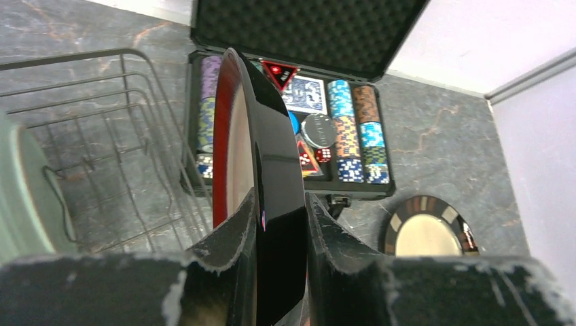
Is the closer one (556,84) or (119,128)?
(119,128)

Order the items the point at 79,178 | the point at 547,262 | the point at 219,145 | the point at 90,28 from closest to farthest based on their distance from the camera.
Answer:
the point at 219,145 → the point at 79,178 → the point at 90,28 → the point at 547,262

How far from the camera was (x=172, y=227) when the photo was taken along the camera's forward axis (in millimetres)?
389

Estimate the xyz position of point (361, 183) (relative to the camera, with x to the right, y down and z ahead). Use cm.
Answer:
(10.7, 3.1, 45.8)

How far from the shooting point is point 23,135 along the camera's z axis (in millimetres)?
238

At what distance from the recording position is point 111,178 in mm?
380

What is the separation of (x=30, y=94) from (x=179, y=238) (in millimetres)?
266

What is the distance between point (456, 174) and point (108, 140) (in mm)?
652

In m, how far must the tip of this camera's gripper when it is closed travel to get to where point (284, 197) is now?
0.04

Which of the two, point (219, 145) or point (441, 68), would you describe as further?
point (441, 68)

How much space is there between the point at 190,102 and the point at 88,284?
393 millimetres

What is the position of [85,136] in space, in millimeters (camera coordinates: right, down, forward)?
(-273, -35, 382)

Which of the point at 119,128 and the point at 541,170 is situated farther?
the point at 541,170

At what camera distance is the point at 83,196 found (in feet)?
1.19

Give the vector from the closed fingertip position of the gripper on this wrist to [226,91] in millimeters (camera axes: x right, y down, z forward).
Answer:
(-43, -67, 48)

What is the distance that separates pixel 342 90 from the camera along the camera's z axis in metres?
0.48

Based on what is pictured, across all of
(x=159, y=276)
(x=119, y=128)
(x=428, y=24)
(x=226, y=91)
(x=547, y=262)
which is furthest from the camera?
(x=547, y=262)

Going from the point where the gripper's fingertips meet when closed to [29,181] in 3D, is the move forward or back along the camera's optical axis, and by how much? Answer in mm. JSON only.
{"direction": "forward", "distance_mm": 64}

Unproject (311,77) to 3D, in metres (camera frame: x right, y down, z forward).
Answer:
(0.031, -0.142, 0.483)

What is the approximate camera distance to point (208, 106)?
0.39 meters

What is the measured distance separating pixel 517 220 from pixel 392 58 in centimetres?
48.8

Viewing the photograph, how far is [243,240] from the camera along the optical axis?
0.09m

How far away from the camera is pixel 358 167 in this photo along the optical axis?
446 mm

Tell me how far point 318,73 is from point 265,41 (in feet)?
0.33

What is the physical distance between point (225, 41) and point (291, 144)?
0.38 m

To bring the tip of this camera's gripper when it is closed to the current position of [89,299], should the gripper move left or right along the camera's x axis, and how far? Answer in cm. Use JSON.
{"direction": "left", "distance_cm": 2.0}

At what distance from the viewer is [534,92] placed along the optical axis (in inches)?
27.85
